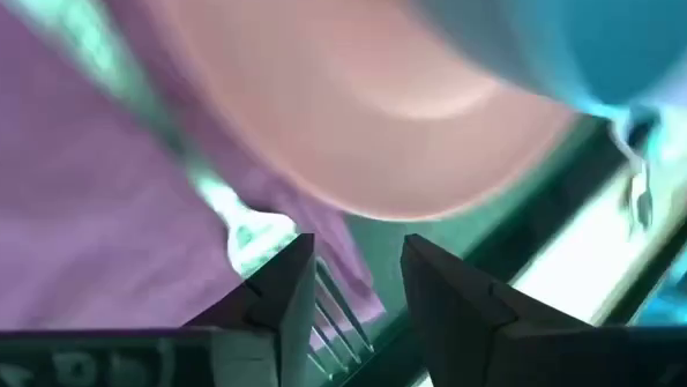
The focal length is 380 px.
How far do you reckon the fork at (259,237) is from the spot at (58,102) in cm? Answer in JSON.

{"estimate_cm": 7.3}

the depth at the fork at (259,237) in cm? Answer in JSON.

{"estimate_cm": 13.8}

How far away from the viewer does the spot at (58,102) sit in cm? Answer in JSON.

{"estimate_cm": 9.1}

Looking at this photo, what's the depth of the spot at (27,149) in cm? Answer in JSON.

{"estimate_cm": 9.0}

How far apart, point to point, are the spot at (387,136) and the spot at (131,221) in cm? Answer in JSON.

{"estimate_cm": 10.0}

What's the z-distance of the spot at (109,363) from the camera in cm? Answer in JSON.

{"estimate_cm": 3.3}

